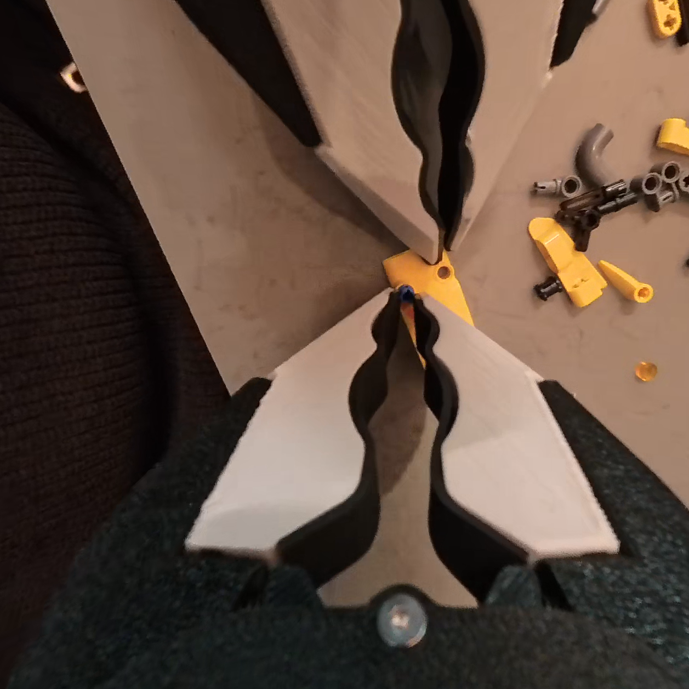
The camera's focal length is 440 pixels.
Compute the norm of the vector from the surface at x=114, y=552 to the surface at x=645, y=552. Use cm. 7.6cm
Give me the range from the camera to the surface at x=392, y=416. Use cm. 18.3cm
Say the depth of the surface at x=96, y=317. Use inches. 8.1in
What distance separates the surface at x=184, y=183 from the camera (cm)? 16.3cm
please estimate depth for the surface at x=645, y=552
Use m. 0.057m
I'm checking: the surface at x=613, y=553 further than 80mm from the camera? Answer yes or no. No
